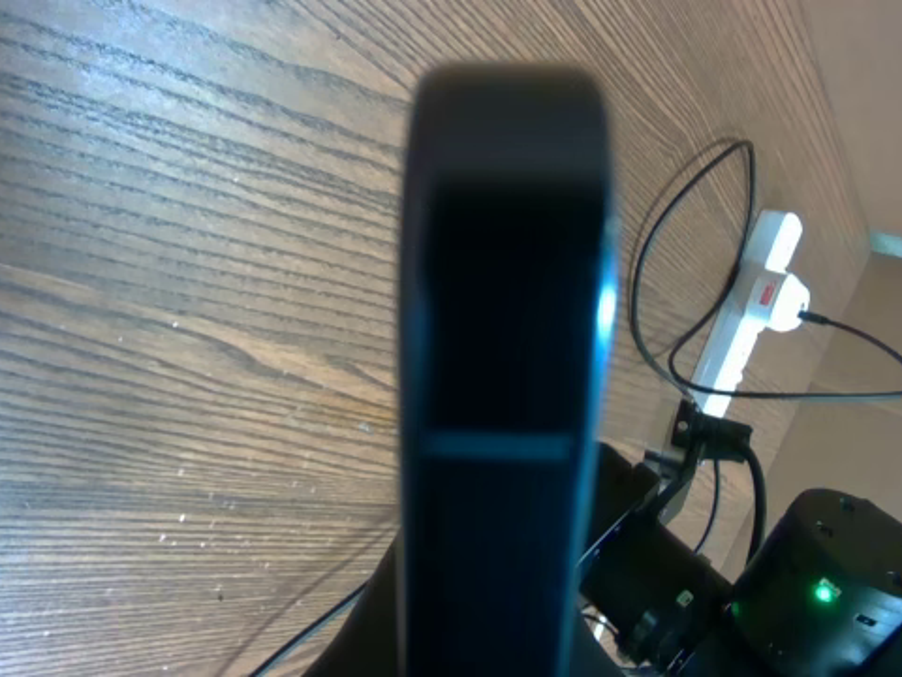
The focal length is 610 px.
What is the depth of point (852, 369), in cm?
89.8
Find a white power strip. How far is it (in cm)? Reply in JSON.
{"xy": [763, 303], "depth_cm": 54.1}
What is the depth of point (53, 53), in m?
0.18
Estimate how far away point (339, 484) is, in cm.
31.6
